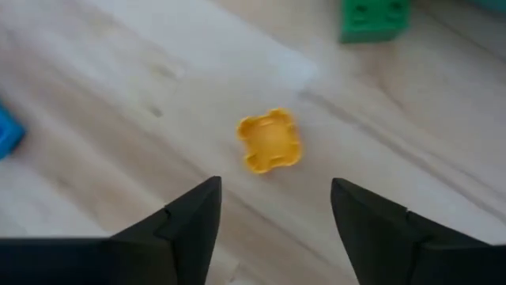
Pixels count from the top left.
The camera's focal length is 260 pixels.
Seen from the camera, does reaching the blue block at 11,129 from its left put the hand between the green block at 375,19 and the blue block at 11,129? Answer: no
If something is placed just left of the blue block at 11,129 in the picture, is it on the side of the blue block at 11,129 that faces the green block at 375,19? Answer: no
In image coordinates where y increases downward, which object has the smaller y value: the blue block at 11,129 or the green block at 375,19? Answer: the green block
